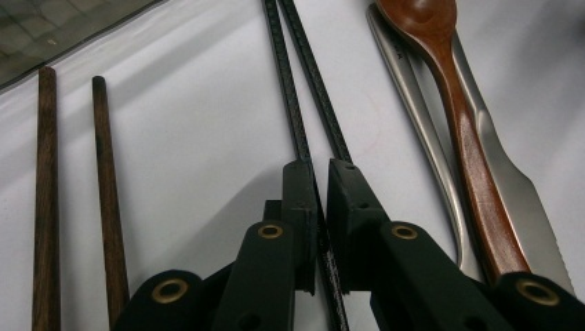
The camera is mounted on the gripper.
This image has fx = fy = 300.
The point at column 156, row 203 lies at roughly 10.4 cm from the camera.
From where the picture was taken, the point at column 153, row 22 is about 12.9 cm away.
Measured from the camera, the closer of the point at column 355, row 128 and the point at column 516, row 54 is the point at column 355, row 128.
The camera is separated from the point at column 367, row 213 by 7.3 cm.
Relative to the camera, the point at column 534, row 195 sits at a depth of 12.5 cm.
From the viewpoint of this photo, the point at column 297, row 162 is 11.0 cm away.
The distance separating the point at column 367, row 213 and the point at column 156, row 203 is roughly 7.2 cm.
